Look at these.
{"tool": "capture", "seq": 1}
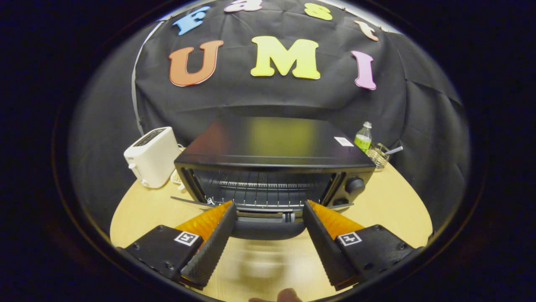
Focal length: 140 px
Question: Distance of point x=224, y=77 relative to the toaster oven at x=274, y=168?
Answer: ~60.9 centimeters

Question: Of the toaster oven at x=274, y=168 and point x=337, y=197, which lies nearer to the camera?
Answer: the toaster oven at x=274, y=168

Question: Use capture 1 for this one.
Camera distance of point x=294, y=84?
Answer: ~57.4 centimeters

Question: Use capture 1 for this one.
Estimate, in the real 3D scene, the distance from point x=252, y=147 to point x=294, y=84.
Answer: ~54.0 centimeters

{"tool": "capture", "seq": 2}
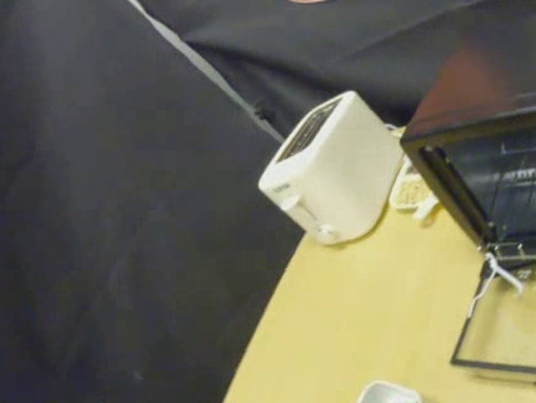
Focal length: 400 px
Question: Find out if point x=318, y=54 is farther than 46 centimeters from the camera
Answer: yes

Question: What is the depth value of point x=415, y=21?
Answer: ~67.6 centimeters

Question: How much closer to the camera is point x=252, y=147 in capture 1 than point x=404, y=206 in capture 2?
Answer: 32.8 centimeters

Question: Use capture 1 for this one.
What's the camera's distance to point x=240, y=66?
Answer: ~50.4 centimeters

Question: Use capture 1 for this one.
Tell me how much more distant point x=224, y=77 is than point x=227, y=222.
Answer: ~42.1 centimeters

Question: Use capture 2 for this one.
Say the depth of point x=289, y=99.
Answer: ~96.9 centimeters

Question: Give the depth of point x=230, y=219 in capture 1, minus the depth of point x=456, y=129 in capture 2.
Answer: -15.2 centimeters

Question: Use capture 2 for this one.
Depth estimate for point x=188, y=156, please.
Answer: ~99.1 centimeters

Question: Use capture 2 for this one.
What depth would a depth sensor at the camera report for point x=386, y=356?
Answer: ~38.7 centimeters

